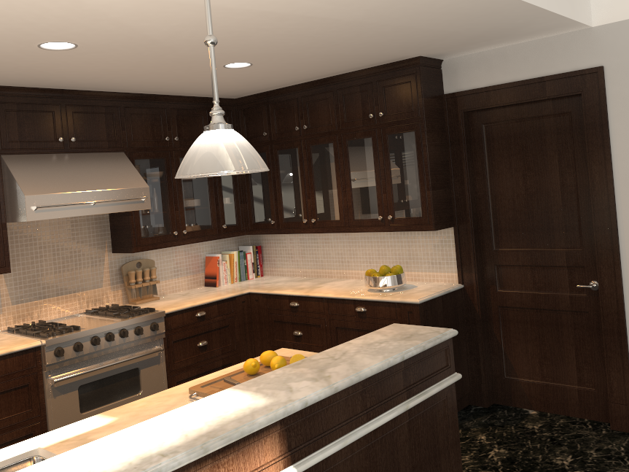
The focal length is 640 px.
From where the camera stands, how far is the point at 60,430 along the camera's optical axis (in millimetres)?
2496

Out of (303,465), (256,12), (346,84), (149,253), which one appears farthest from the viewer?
(149,253)

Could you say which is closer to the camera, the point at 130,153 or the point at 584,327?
the point at 584,327

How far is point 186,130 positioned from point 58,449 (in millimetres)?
3522

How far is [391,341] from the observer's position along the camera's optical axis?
2.63 meters

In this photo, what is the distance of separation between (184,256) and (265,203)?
86 centimetres

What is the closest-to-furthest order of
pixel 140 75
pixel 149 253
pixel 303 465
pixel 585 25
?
pixel 303 465 → pixel 585 25 → pixel 140 75 → pixel 149 253

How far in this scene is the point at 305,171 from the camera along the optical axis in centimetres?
536

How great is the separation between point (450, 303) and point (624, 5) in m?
2.29

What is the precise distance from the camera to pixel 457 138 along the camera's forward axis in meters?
4.72

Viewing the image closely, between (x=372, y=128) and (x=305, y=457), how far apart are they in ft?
10.5

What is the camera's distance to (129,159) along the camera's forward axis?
501cm

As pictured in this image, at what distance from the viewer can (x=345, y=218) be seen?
5.14 metres

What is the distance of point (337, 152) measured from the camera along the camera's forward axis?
5.12 m

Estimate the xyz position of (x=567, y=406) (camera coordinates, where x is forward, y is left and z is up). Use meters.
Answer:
(4.54, -1.75, -1.17)

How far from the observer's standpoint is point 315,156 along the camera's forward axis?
17.3 ft

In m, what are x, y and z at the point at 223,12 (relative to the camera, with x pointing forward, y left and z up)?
(2.96, 0.43, 1.05)

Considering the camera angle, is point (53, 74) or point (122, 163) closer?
point (53, 74)

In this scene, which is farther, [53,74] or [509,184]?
[509,184]

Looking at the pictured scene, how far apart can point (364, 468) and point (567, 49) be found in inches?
122

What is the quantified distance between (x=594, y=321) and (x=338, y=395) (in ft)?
9.18

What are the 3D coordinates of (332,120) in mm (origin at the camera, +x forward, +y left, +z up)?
(5106, -146, 924)

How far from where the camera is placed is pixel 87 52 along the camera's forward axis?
11.6ft
